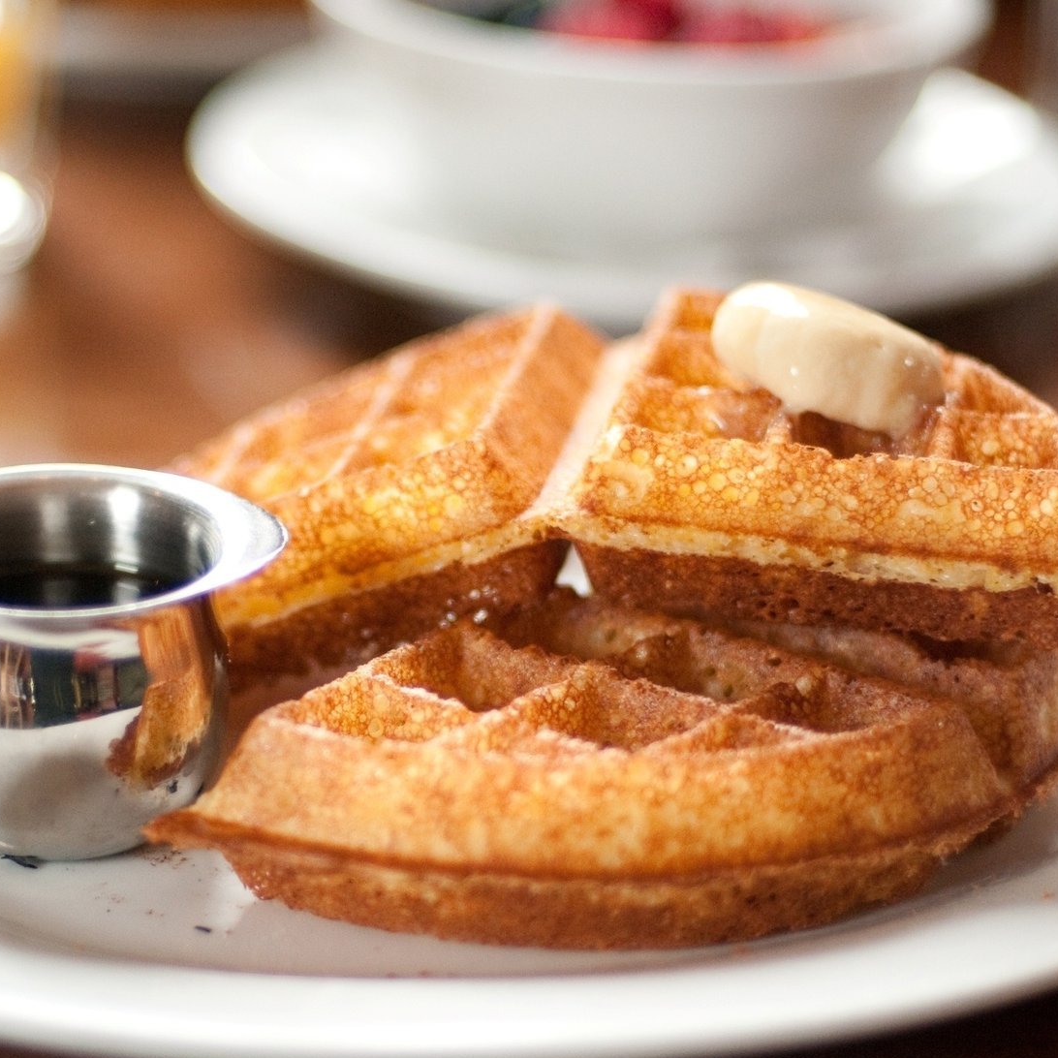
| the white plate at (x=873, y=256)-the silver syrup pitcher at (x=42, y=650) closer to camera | silver syrup pitcher |
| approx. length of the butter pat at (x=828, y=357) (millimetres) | 40 |
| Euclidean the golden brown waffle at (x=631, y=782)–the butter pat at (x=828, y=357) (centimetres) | 8.8 |
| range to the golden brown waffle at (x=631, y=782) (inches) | 17.7 |
